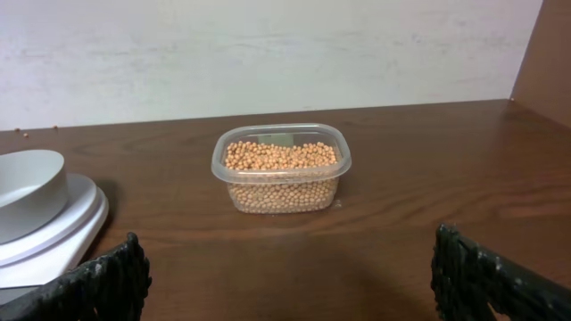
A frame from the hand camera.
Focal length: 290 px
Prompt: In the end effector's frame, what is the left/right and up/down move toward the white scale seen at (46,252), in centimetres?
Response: left: 23.4 centimetres, down: 13.0 centimetres

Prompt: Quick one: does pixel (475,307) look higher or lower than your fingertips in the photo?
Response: lower

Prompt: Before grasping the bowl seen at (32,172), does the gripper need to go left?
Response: yep

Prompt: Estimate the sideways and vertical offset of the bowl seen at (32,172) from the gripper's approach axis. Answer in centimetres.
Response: left: 29.6 centimetres, down: 8.3 centimetres

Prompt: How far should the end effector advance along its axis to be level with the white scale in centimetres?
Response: 14.5 centimetres

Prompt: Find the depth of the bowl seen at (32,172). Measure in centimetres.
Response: 33.7 centimetres

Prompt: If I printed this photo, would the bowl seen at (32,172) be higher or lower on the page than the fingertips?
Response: higher

